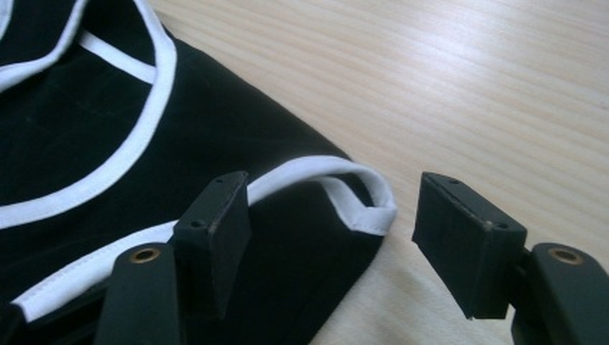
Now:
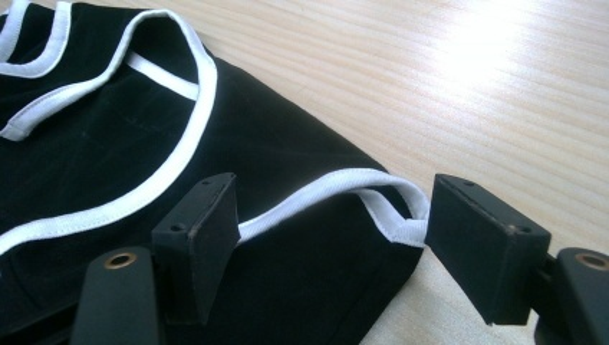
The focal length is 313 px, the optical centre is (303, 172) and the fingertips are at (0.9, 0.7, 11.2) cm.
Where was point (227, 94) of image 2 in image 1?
[187, 78]
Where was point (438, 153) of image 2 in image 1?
[401, 140]
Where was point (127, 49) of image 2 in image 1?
[78, 27]
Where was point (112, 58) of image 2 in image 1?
[61, 36]
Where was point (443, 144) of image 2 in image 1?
[406, 132]
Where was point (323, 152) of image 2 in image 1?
[286, 139]
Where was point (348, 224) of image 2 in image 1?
[309, 212]
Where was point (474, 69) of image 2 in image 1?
[440, 57]
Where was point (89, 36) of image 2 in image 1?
[34, 11]
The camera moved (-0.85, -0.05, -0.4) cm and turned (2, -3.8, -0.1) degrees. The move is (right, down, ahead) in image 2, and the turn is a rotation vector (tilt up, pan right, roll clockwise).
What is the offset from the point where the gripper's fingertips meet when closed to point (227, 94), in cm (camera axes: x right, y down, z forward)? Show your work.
In image 1: (187, 78)
Lens distortion: small
Without the rotation = (187, 78) rotated by (-2, 3.8, 0.1) degrees = (211, 92)
Parallax in x = 211 − 227 = -16 px
Pixels from centre = 211 − 303 = -92 px
Depth = (focal length × move right − pixels from centre × move ahead) ÷ parallax = (313 × (-0.85) − (-92) × (-0.4)) ÷ (-16) = (-266.05 − 36.8) ÷ (-16) = -302.85 ÷ (-16) = 18.9 cm
Right of the camera = (x − centre x) × depth ÷ focal length = (227 − 303) × 18.9 ÷ 313 = -4.6 cm
Down from the camera = (y − centre y) × depth ÷ focal length = (94 − 172) × 18.9 ÷ 313 = -4.7 cm
Offset = (right, down, depth) − fingertips = (-4.6, -4.7, 18.9) − (0.9, 0.7, 11.2) = (-5.5, -5.4, 7.7) cm
Between the fingers? no
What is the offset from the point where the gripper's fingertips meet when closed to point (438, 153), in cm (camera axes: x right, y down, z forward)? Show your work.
In image 1: (401, 140)
Lens distortion: small
Without the rotation = (401, 140) rotated by (-2, 3.8, 0.1) degrees = (424, 151)
Parallax in x = 424 − 438 = -14 px
Pixels from centre = 424 − 303 = 121 px
Depth = (focal length × move right − pixels from centre × move ahead) ÷ parallax = (313 × (-0.85) − 121 × (-0.4)) ÷ (-14) = (-266.05 − (-48.4)) ÷ (-14) = -217.65 ÷ (-14) = 15.5 cm
Right of the camera = (x − centre x) × depth ÷ focal length = (438 − 303) × 15.5 ÷ 313 = 6.7 cm
Down from the camera = (y − centre y) × depth ÷ focal length = (153 − 172) × 15.5 ÷ 313 = -0.9 cm
Offset = (right, down, depth) − fingertips = (6.7, -0.9, 15.5) − (0.9, 0.7, 11.2) = (5.8, -1.6, 4.3) cm
Between the fingers? no
